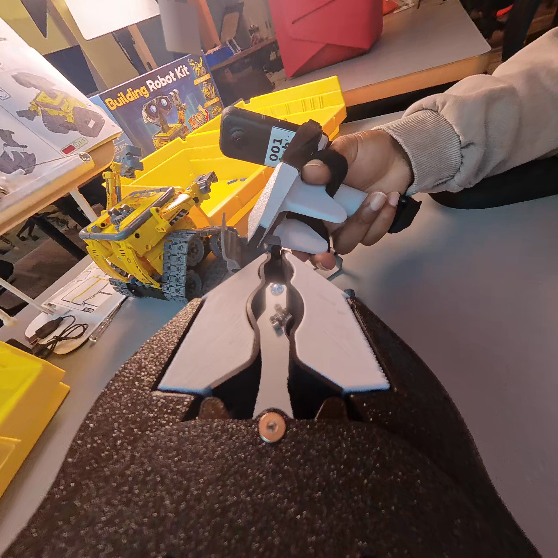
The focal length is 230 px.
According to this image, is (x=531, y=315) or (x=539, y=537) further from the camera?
(x=531, y=315)

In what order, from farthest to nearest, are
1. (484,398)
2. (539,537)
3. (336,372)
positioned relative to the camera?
(484,398) > (539,537) > (336,372)

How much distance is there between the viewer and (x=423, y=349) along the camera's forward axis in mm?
186

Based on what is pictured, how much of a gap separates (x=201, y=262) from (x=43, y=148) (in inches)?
9.28

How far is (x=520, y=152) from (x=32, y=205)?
1.791 feet

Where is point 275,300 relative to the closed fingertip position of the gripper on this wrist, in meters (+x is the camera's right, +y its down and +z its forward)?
(-0.004, 0.039, 0.115)

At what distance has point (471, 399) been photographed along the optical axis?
0.515 ft

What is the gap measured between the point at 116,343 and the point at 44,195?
20.3 cm

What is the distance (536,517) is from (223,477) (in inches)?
7.03

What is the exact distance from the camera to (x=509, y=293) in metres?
0.194

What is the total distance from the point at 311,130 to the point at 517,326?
8.43 inches

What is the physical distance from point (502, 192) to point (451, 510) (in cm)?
32.8

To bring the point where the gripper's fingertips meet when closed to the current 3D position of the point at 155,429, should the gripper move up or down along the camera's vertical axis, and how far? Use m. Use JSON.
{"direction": "down", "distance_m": 0.050}

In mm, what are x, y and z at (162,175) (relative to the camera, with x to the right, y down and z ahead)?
(-270, -240, 543)

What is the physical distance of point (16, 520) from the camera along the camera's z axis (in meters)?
0.191

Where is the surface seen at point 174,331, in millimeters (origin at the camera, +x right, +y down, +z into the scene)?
(-36, 18, 81)

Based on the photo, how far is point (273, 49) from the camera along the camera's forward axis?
3.281m

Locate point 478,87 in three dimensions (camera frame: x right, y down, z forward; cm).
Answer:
(18.9, -18.2, 22.2)

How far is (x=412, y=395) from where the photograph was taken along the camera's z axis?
0.206 ft

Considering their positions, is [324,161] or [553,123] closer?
[324,161]

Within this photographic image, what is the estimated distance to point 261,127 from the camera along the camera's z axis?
0.228 m

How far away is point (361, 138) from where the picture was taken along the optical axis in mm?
200

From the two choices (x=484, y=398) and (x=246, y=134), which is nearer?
(x=484, y=398)

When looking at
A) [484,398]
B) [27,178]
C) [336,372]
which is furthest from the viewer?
[27,178]

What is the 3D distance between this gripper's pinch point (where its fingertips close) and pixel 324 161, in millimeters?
77

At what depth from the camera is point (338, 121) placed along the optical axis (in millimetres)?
499

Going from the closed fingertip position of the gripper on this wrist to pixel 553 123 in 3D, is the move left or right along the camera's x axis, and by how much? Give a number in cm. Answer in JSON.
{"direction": "right", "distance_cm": 25.5}
